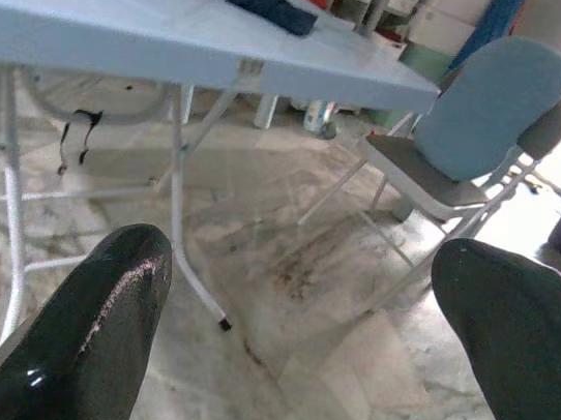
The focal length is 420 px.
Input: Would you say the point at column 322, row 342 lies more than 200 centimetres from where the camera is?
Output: Nope.
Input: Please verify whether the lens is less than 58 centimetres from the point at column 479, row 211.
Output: Nope.
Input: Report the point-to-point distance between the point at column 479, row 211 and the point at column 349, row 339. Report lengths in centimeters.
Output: Straight-line distance, the point at column 479, row 211 to the point at column 349, row 339: 53.6 centimetres.
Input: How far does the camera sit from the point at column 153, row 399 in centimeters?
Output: Along the camera's viewing axis, the point at column 153, row 399 is 85.9 centimetres out.
